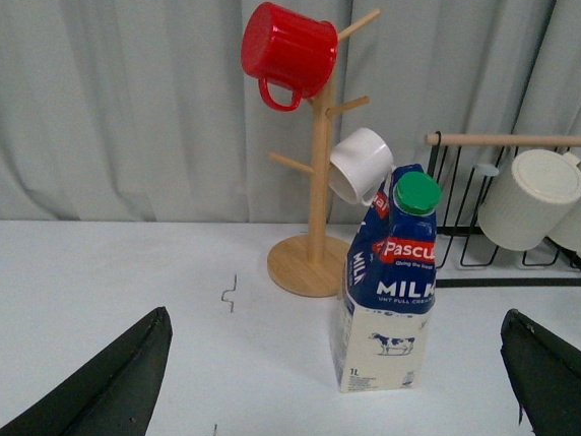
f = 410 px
[INFO] pixel [577, 52] depth value: 0.486 m
[INFO] depth order pixel [127, 286] vs pixel [99, 373] - farther: pixel [127, 286]
[INFO] deeper of pixel [298, 296] and pixel [240, 177]: pixel [240, 177]
[INFO] pixel [257, 139] depth: 0.537 m
